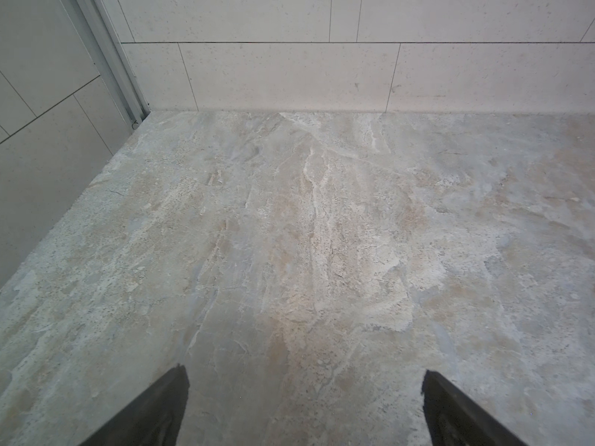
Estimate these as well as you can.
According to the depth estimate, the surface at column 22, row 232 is 27.6 cm from the camera.
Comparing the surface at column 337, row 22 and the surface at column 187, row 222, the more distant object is the surface at column 337, row 22.
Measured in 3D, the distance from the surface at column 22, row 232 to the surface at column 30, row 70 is 16.6 cm.
